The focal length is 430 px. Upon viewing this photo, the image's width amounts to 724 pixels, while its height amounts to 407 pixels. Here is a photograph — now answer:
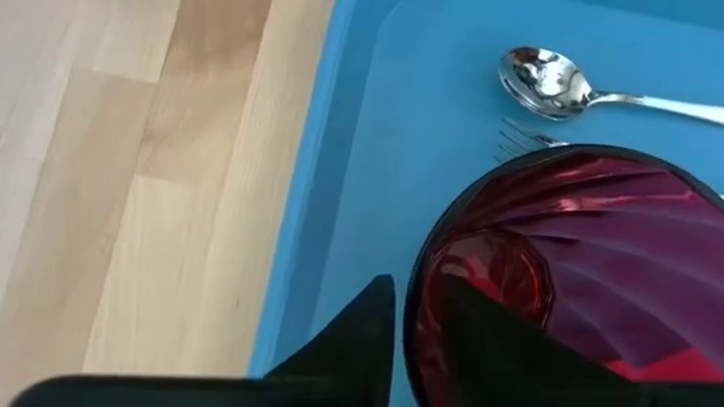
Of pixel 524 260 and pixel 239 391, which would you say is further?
pixel 524 260

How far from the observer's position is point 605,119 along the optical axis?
0.228 m

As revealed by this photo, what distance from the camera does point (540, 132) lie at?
0.227m

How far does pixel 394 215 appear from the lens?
0.728ft

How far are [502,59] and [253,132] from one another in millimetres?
135

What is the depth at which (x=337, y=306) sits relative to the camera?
218mm

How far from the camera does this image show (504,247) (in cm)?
11.1

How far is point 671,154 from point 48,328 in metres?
0.336

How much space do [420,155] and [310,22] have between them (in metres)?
0.094

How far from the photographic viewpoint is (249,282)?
0.222 m

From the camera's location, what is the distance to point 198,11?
9.43 inches

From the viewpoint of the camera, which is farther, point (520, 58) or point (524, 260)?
point (520, 58)

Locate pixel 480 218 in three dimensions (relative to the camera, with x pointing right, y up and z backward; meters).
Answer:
(0.031, -0.004, -0.112)

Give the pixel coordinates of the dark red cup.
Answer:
(584, 298)

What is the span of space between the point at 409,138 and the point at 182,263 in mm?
134

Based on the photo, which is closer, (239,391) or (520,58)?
(239,391)

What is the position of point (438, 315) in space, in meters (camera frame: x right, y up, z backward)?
(0.018, -0.027, -0.102)

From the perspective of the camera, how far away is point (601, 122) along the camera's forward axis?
228mm
